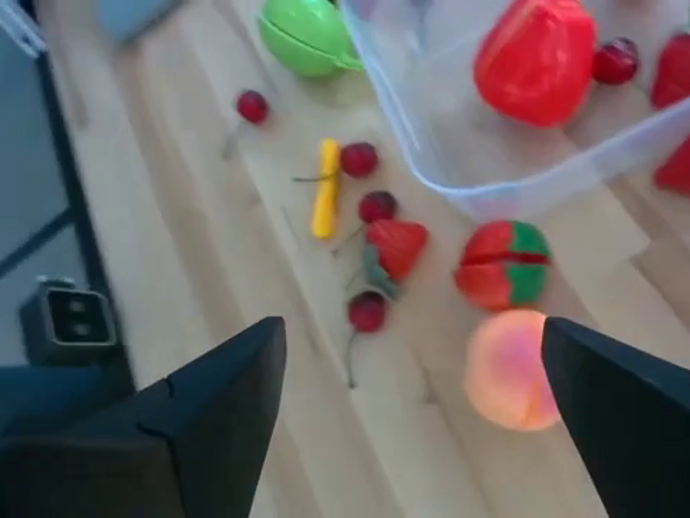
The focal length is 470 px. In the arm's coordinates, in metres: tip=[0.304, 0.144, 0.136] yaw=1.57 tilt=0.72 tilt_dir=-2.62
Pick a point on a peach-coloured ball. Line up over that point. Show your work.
Peach-coloured ball: pixel (513, 369)
Going straight down, the gripper lands at: (504, 354)
Offset right in the picture ≈ 0.004 m
Offset up in the picture ≈ -0.006 m
Picture right, in the arm's axes = (cos(yaw), sin(yaw)) = (cos(1.57), sin(1.57)) = (0.001, 1.000)
Picture up, in the arm's axes = (-sin(yaw), cos(yaw)) = (-1.000, 0.001)
Move = offset right * picture right + offset up * picture up = 0.004 * (0.001, 1.000) + (-0.006) * (-1.000, 0.001) = (0.006, 0.004) m
New position = tip + move = (0.304, 0.144) + (0.006, 0.004) = (0.310, 0.148) m
Distance to move = sqrt(0.006^2 + 0.004^2) = 0.007 m
Lined up already (within 0.02 m)? 0.007 < 0.02, so yes
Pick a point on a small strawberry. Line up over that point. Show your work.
Small strawberry: pixel (396, 245)
Going straight down, the gripper lands at: (504, 354)
Offset right in the picture ≈ -0.055 m
Offset up in the picture ≈ 0.058 m
Picture right, in the arm's axes = (cos(yaw), sin(yaw)) = (cos(1.57), sin(1.57)) = (0.001, 1.000)
Picture up, in the arm's axes = (-sin(yaw), cos(yaw)) = (-1.000, 0.001)
Move = offset right * picture right + offset up * picture up = -0.055 * (0.001, 1.000) + 0.058 * (-1.000, 0.001) = (-0.058, -0.055) m
New position = tip + move = (0.304, 0.144) + (-0.058, -0.055) = (0.246, 0.089) m
Distance to move = sqrt((-0.058)^2 + (-0.055)^2) = 0.080 m
Lined up already (within 0.02 m)? 0.080 >= 0.02, so no
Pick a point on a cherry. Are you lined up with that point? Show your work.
Cherry: pixel (367, 312)
Going straight down, the gripper lands at: (504, 354)
Offset right in the picture ≈ -0.076 m
Offset up in the picture ≈ 0.025 m
Picture right, in the arm's axes = (cos(yaw), sin(yaw)) = (cos(1.57), sin(1.57)) = (0.001, 1.000)
Picture up, in the arm's axes = (-sin(yaw), cos(yaw)) = (-1.000, 0.001)
Move = offset right * picture right + offset up * picture up = -0.076 * (0.001, 1.000) + 0.025 * (-1.000, 0.001) = (-0.025, -0.076) m
New position = tip + move = (0.304, 0.144) + (-0.025, -0.076) = (0.279, 0.068) m
Distance to move = sqrt((-0.025)^2 + (-0.076)^2) = 0.080 m
Lined up (within 0.02 m)? 0.080 >= 0.02, so no
